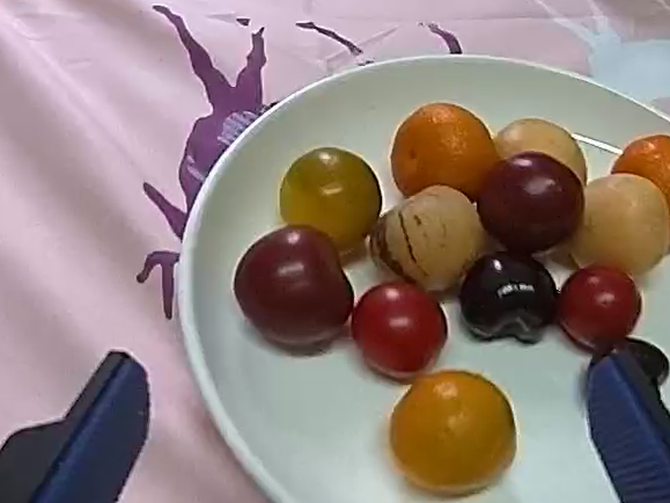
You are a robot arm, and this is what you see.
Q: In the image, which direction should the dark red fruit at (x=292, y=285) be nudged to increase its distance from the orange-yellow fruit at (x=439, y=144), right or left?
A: left
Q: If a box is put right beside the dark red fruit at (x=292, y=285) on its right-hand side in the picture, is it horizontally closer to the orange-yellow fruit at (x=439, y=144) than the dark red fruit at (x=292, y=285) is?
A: yes
